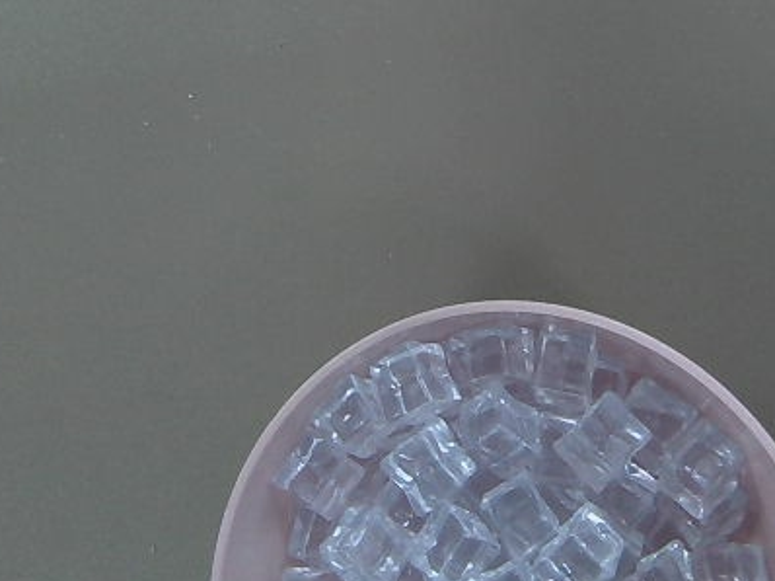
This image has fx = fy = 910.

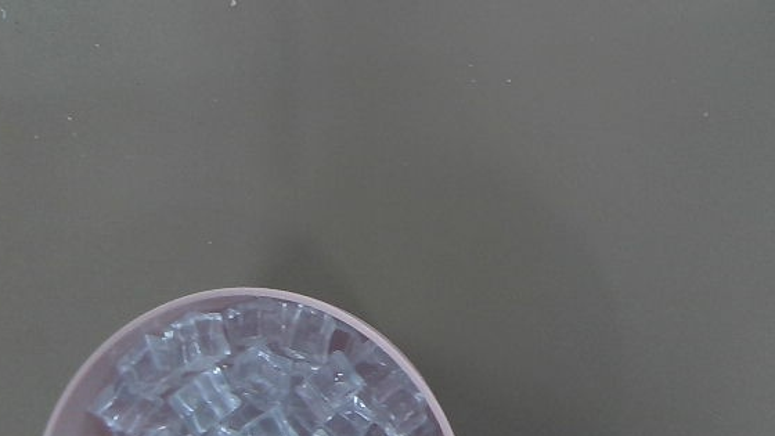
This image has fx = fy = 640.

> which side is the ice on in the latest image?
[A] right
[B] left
B
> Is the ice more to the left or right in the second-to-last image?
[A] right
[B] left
A
